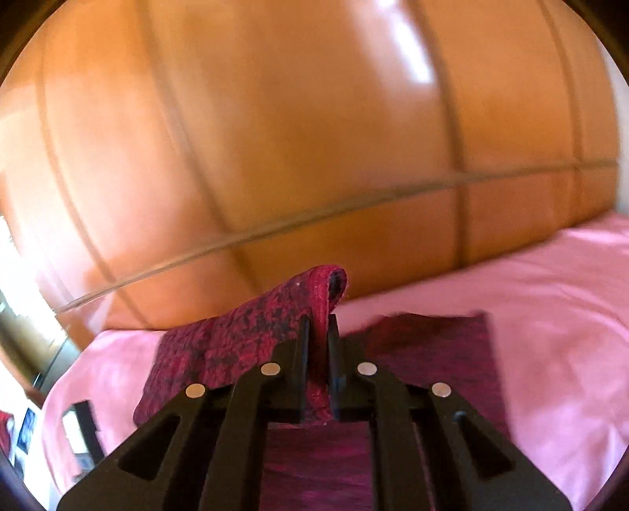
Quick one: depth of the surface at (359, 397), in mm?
Looks like 65 mm.
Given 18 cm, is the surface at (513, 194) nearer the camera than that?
No.
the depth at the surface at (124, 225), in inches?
The surface at (124, 225) sits about 14.0 in away.
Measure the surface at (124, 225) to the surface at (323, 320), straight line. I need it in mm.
I'd say 448 mm.
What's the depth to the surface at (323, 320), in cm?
Approximately 11.1 cm.
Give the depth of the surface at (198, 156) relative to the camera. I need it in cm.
About 29.7 cm.
